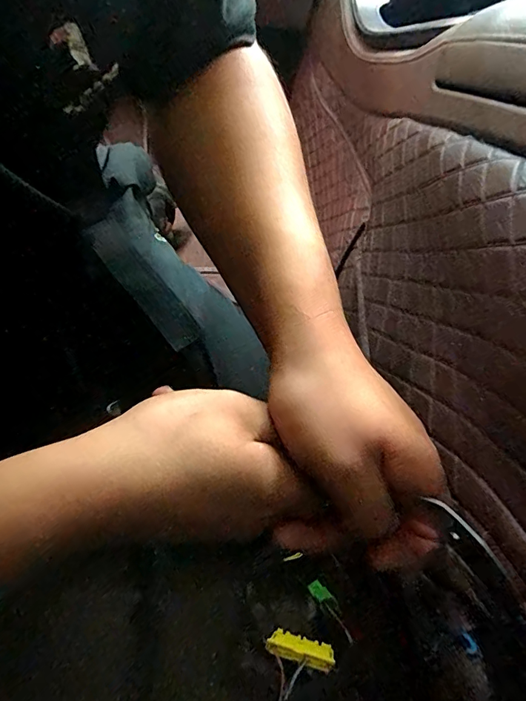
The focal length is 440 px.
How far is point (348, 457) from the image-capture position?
0.624ft

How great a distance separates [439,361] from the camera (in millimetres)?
279

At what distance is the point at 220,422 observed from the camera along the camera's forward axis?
0.20 m

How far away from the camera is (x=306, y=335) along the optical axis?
213 millimetres

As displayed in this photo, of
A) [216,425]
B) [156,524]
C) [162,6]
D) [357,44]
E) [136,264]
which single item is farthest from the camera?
[357,44]

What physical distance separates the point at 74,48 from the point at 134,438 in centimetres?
18.0

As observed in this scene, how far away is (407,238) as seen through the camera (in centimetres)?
35.3

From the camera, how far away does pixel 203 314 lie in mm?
391

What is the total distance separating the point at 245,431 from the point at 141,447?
4.7 cm

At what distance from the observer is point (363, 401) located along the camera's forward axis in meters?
0.20

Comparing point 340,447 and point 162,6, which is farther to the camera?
point 162,6

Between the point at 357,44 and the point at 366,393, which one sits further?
the point at 357,44

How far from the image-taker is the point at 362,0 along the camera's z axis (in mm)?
565

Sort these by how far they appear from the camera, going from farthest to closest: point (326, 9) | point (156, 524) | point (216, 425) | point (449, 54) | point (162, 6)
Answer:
1. point (326, 9)
2. point (449, 54)
3. point (162, 6)
4. point (216, 425)
5. point (156, 524)

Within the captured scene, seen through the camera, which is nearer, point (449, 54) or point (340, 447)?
point (340, 447)

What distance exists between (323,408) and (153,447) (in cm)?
7.8

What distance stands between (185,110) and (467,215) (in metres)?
0.19

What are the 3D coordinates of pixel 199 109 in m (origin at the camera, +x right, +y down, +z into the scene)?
(-0.040, -0.151, 0.272)

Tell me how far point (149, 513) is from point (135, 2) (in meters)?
0.29

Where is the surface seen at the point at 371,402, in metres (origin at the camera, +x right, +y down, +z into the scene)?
(0.050, 0.024, 0.203)

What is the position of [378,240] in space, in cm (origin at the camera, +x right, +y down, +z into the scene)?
(11.0, -10.5, 41.5)

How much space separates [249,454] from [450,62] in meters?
0.32

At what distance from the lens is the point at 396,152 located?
400 millimetres
